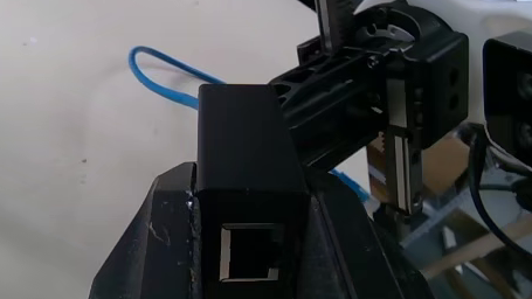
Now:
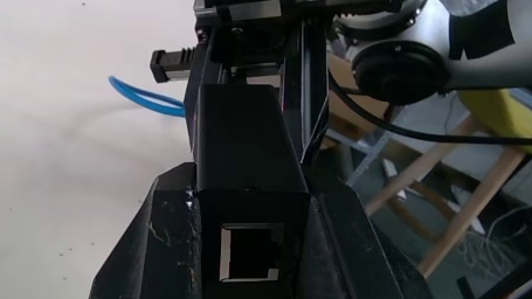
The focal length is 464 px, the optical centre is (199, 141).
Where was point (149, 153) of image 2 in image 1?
hidden
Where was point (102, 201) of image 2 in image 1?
hidden
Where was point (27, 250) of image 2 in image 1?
hidden
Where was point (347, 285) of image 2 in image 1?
on the gripper
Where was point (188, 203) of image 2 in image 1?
on the gripper
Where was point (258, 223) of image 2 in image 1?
on the gripper
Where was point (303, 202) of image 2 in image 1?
on the gripper
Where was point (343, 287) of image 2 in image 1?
on the gripper
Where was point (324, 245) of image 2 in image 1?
on the gripper
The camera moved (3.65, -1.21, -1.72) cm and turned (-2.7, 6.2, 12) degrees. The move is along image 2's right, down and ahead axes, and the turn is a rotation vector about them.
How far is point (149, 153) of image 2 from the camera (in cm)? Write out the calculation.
Same point in image 1: hidden, so can't triangulate
Depth ≈ 34.4 cm
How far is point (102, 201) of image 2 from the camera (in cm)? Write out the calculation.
Same point in image 1: hidden, so can't triangulate
Depth ≈ 29.1 cm
